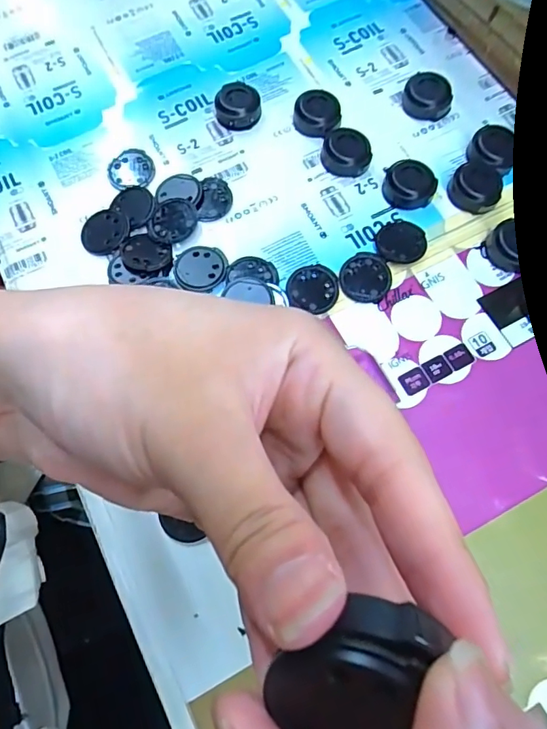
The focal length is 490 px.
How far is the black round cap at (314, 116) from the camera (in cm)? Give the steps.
Endpoints: (317, 89), (317, 138)
Actual size ≈ 3.1 cm
Size in the image = 138 − 89 = 49 px
Depth = focal length × actual size / size in the image = 490 × 3.1 / 49 = 31.0 cm
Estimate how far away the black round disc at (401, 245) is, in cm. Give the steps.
Endpoints: (375, 242), (427, 242)
Actual size ≈ 3.1 cm
Size in the image = 427 − 375 = 52 px
Depth = focal length × actual size / size in the image = 490 × 3.1 / 52 = 29.2 cm
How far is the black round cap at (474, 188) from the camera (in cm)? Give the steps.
Endpoints: (446, 188), (503, 188)
Actual size ≈ 3.4 cm
Size in the image = 503 − 446 = 57 px
Depth = focal length × actual size / size in the image = 490 × 3.4 / 57 = 29.2 cm
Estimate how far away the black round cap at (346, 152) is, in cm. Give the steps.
Endpoints: (320, 153), (372, 153)
Actual size ≈ 3.2 cm
Size in the image = 372 − 320 = 52 px
Depth = focal length × actual size / size in the image = 490 × 3.2 / 52 = 30.2 cm
